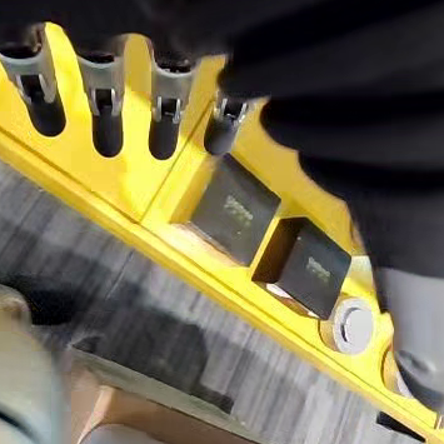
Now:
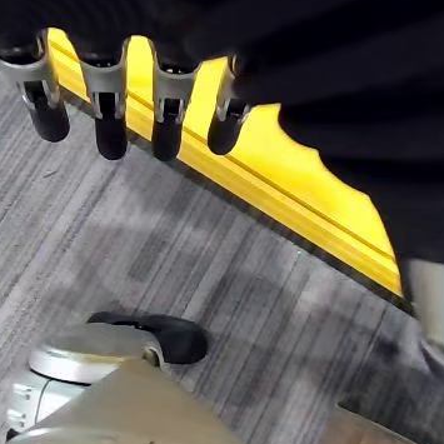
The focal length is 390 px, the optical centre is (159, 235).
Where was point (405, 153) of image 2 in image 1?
on the gripper
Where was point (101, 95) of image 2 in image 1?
on the gripper
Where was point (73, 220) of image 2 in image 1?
out of view
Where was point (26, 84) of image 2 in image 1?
on the gripper
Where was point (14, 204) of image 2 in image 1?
out of view
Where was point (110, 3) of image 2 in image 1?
on the gripper
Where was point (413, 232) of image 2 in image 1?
on the gripper
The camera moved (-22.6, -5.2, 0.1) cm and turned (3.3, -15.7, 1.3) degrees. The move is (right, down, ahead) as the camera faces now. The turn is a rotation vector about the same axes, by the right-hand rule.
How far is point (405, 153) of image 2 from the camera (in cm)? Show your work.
Same point in image 1: it moves with the camera, so can't triangulate
Estimated depth: about 6.2 cm
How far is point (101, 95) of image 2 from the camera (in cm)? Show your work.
Same point in image 1: it moves with the camera, so can't triangulate
Estimated depth: about 14.5 cm
